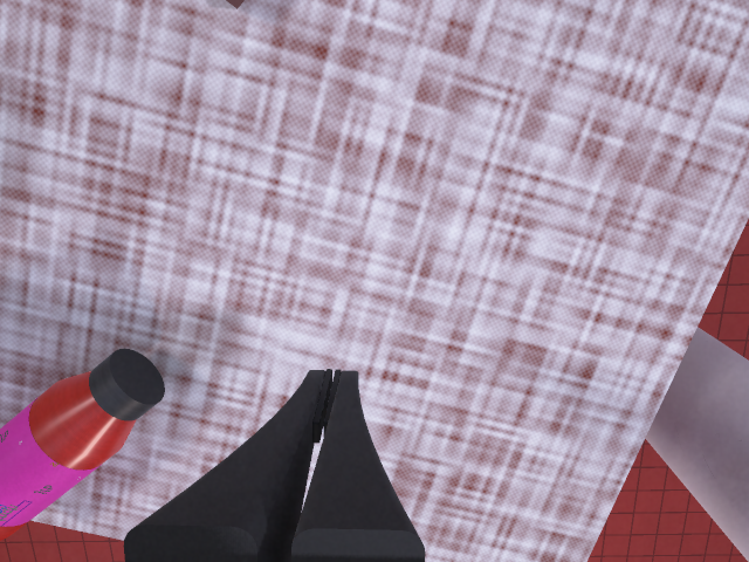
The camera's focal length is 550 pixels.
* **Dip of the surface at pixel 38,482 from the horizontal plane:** 19 deg
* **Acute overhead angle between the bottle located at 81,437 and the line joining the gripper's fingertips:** 40 deg
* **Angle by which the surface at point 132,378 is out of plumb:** 0 deg
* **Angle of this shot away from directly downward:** 17 deg
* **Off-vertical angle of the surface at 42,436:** 69 deg
